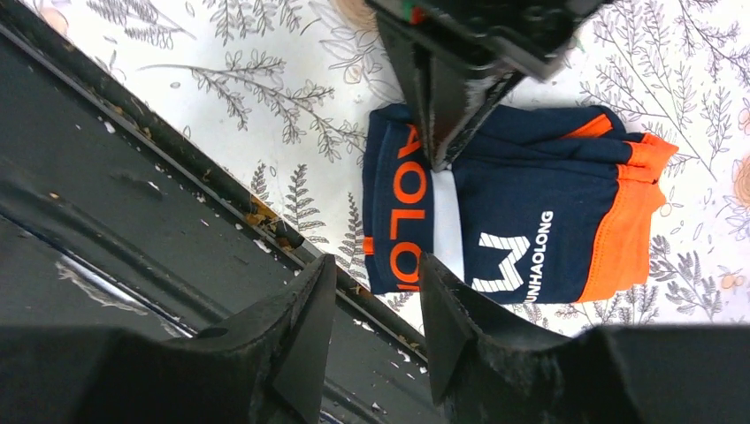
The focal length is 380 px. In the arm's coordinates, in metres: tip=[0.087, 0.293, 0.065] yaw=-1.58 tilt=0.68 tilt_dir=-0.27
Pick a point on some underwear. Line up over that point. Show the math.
Underwear: pixel (530, 216)
Going straight down, the gripper lands at: (354, 226)
Offset right in the image: about 0.088 m
Offset up in the image: about 0.006 m
Image right, in the arm's axes = (cos(yaw), sin(yaw)) = (cos(-1.58), sin(-1.58)) = (-0.009, -1.000)
Image up, in the arm's axes = (-sin(yaw), cos(yaw)) = (1.000, -0.009)
Move = offset right * image right + offset up * image up = 0.088 * (-0.009, -1.000) + 0.006 * (1.000, -0.009) = (0.005, -0.088) m
New position = tip + move = (0.087, 0.293) + (0.005, -0.088) = (0.092, 0.205) m
Length of the move = sqrt(0.005^2 + (-0.088)^2) = 0.088 m
Lined up already (within 0.02 m)? 0.088 >= 0.02, so no
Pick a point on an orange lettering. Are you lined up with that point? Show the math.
Orange lettering: pixel (407, 198)
Going straight down, the gripper lands at: (354, 226)
Offset right in the image: about 0.023 m
Offset up in the image: about 0.018 m
Image right, in the arm's axes = (cos(yaw), sin(yaw)) = (cos(-1.58), sin(-1.58)) = (-0.009, -1.000)
Image up, in the arm's axes = (-sin(yaw), cos(yaw)) = (1.000, -0.009)
Move = offset right * image right + offset up * image up = 0.023 * (-0.009, -1.000) + 0.018 * (1.000, -0.009) = (0.018, -0.023) m
New position = tip + move = (0.087, 0.293) + (0.018, -0.023) = (0.105, 0.270) m
Length of the move = sqrt(0.018^2 + (-0.023)^2) = 0.029 m
Lined up (within 0.02 m)? 0.029 >= 0.02, so no
